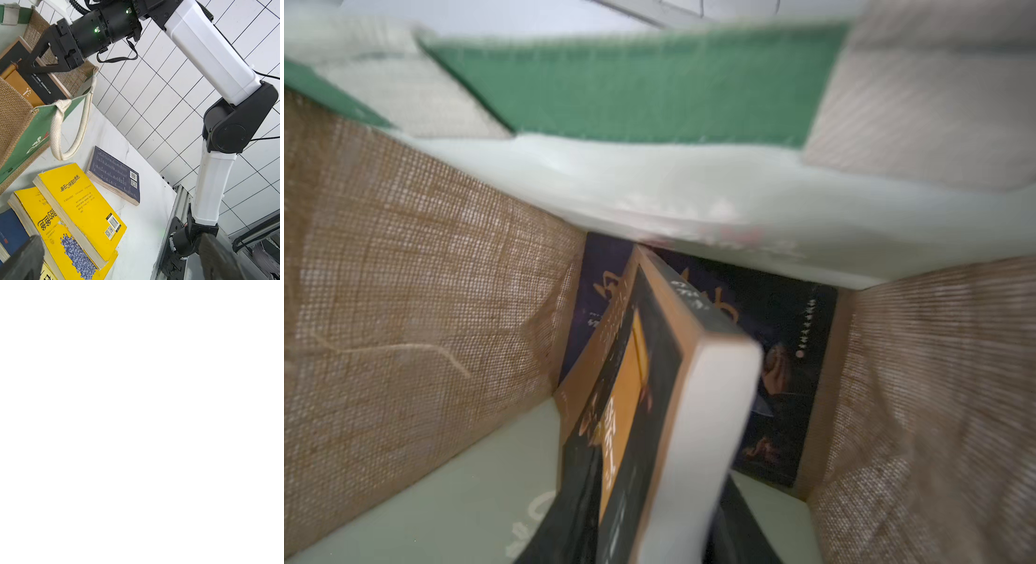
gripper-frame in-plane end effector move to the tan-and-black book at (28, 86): 16.7cm to the left; 1.2cm up
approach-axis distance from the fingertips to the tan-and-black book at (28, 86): 28.6cm
